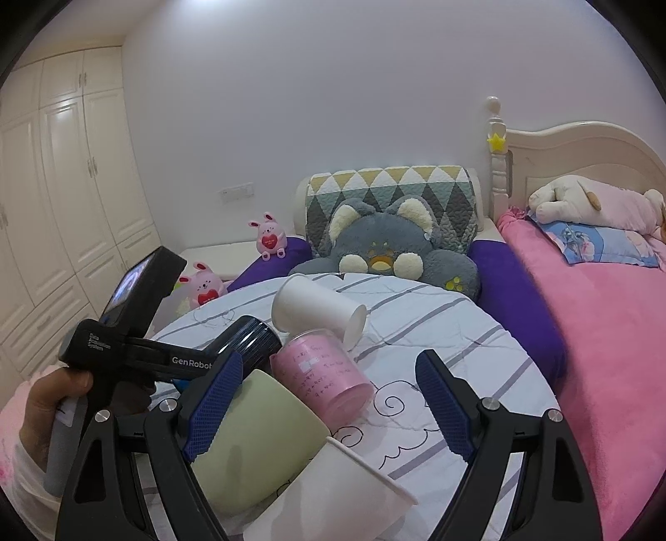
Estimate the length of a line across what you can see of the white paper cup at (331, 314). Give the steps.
Physical size ≈ 10.0 cm
Edge pixels: (274, 297), (364, 325)
Size in the image = √((364 - 274)² + (325 - 297)²) = 94 px
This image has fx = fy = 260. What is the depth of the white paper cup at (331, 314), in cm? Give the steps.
Distance from the camera = focal length × physical size / size in the image = 260 × 10.0 / 94 = 27.7 cm
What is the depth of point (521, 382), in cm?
17.7
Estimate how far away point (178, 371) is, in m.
0.14
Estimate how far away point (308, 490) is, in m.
0.11
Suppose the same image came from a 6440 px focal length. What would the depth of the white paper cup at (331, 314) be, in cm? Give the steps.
Distance from the camera = focal length × physical size / size in the image = 6440 × 10.0 / 94 = 685.1 cm
